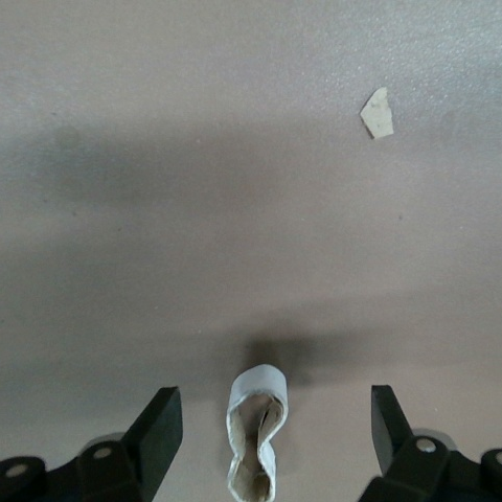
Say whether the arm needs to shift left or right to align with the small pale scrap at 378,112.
right
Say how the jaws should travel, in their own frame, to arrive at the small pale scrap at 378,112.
right: 1.6 inches / up: 4.5 inches / forward: 0.2 inches
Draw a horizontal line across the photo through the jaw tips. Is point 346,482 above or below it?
below
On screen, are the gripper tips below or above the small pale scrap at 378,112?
below
